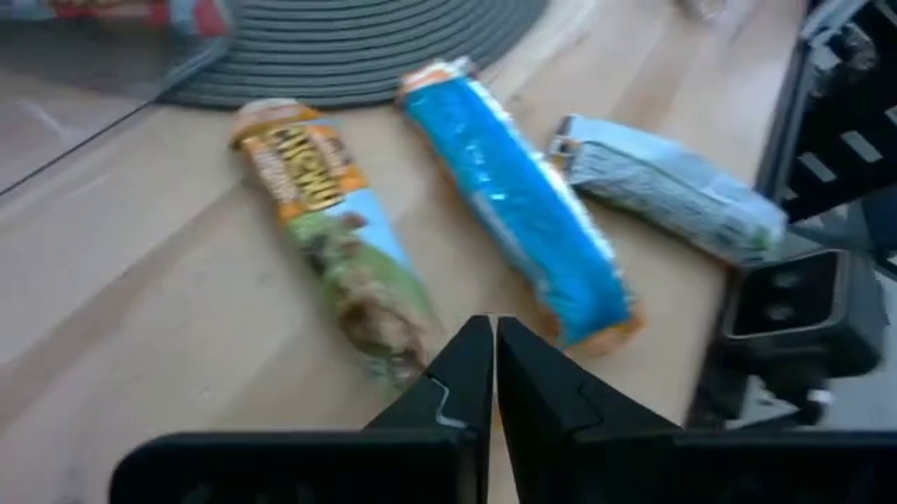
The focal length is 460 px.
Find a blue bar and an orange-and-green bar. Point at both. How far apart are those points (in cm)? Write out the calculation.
Blue bar: pixel (517, 203), depth ≈ 16.6 cm
Orange-and-green bar: pixel (335, 240), depth ≈ 13.8 cm
Gap across the image ≈ 6.1 cm
Depth gap = 16.6 − 13.8 = 2.8 cm
Distance = √(gap across the image² + depth gap²) = √(6.1² + 2.8²) = 6.7 cm
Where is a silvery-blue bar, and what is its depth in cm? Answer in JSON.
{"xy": [670, 185], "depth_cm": 20.7}
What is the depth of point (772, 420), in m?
0.18
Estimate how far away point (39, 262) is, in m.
0.12
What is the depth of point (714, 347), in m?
0.20
